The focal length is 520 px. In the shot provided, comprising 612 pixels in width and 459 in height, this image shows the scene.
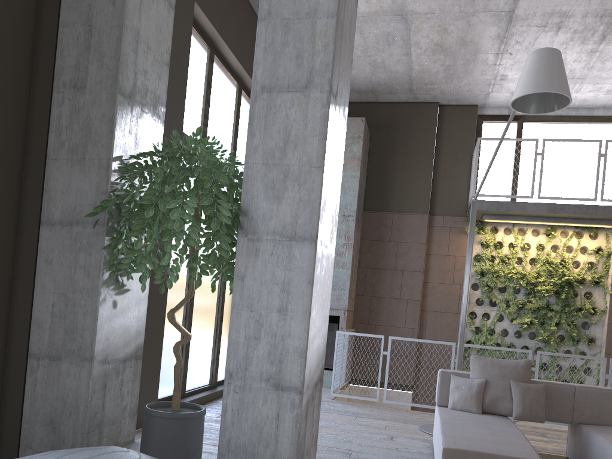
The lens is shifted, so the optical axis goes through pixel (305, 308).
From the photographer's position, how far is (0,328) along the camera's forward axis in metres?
2.83

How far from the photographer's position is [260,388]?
2.56 meters

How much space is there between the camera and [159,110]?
318 cm

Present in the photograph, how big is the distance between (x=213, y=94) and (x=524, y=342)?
21.1 ft

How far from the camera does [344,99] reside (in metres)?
2.86

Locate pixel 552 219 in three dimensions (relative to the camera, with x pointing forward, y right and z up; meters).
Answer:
(8.31, 3.91, 1.42)

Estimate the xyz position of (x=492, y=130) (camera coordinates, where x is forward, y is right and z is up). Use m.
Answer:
(9.26, 3.29, 3.14)

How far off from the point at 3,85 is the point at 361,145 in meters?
6.66

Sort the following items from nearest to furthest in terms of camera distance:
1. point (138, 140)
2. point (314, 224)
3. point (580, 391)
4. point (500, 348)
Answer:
1. point (314, 224)
2. point (138, 140)
3. point (580, 391)
4. point (500, 348)

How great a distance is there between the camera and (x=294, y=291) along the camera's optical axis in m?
2.53

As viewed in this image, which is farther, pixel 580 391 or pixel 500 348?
pixel 500 348

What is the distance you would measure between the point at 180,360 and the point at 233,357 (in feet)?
1.58

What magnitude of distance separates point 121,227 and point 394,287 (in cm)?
699

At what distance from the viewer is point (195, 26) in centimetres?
570

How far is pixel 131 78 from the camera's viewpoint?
2.87 metres

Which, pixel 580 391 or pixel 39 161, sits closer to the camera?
pixel 39 161

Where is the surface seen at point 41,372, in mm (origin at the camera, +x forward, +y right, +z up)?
(2834, -1430, -344)

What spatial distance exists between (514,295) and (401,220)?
2340 millimetres

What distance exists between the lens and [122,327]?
300 cm

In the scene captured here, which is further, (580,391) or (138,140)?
(580,391)

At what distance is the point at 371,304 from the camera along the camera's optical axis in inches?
370

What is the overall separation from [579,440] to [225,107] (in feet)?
18.2

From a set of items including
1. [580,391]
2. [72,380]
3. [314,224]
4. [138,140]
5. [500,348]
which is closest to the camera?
[314,224]
